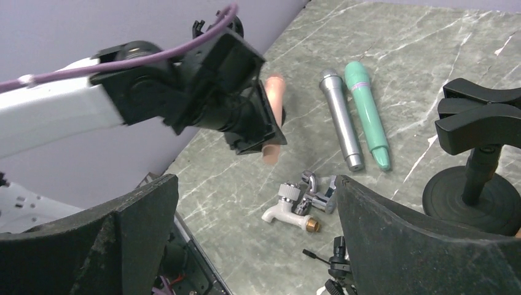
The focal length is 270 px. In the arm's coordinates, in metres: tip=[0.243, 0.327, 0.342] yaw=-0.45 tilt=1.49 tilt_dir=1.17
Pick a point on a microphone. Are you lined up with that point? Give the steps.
Microphone: pixel (274, 92)
Going straight down, the gripper lands at: (371, 272)
Offset right in the picture ≈ -0.092 m
Offset up in the picture ≈ 0.307 m
Picture right, in the arm's axes = (cos(yaw), sin(yaw)) = (cos(-0.45), sin(-0.45)) = (0.900, -0.435)
Picture up, in the arm's axes = (-sin(yaw), cos(yaw)) = (0.435, 0.900)
Move = offset right · picture right + offset up · picture up = -0.092 · (0.900, -0.435) + 0.307 · (0.435, 0.900) = (0.051, 0.316) m
New position = tip + move = (0.243, 0.327) + (0.051, 0.316) = (0.294, 0.643) m
Distance to move = √(0.051² + 0.316²) = 0.320 m
Lined up (within 0.02 m)? 0.320 ≥ 0.02, so no
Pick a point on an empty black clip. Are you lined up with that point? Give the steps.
Empty black clip: pixel (482, 120)
Going straight down, the gripper lands at: (371, 272)
Offset right in the picture ≈ 0.137 m
Offset up in the picture ≈ 0.059 m
Picture right, in the arm's axes = (cos(yaw), sin(yaw)) = (cos(-0.45), sin(-0.45)) = (0.900, -0.435)
Picture up, in the arm's axes = (-sin(yaw), cos(yaw)) = (0.435, 0.900)
Move = offset right · picture right + offset up · picture up = 0.137 · (0.900, -0.435) + 0.059 · (0.435, 0.900) = (0.149, -0.006) m
New position = tip + move = (0.243, 0.327) + (0.149, -0.006) = (0.392, 0.321) m
Distance to move = √(0.149² + (-0.006)²) = 0.149 m
Lined up (within 0.02 m)? 0.149 ≥ 0.02, so no
